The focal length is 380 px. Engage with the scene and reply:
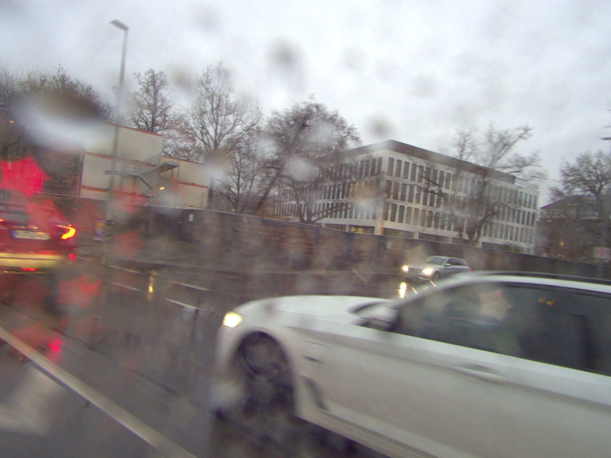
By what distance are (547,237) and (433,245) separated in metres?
24.0

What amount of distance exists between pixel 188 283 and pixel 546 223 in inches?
1843

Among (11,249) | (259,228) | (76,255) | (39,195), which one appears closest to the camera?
(11,249)

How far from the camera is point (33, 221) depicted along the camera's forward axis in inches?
253

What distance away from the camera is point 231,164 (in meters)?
57.3

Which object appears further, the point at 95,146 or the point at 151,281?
the point at 95,146

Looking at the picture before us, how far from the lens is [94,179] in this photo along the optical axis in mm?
32466

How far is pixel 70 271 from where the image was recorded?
655 centimetres

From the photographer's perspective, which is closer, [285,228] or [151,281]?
[151,281]

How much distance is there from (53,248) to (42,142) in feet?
142

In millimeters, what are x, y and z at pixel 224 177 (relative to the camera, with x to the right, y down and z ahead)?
(-13748, -8428, 64279)

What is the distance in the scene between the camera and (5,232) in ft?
20.2

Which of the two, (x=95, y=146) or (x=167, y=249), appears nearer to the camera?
(x=167, y=249)

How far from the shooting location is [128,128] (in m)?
33.6

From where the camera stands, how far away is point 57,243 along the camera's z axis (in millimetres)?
6660

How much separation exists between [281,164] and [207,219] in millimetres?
5255

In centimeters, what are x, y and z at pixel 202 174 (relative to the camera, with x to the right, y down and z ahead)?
(-1351, -687, 4955)

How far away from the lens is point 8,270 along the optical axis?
6162mm

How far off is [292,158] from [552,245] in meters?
32.3

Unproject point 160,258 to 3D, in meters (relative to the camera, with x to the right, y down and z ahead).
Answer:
(-5.79, 1.14, 15.02)

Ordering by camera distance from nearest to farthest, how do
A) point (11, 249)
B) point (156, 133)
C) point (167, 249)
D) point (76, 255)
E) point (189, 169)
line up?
point (11, 249) < point (76, 255) < point (167, 249) < point (156, 133) < point (189, 169)

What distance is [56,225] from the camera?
660 centimetres

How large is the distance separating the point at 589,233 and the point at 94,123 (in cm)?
5986
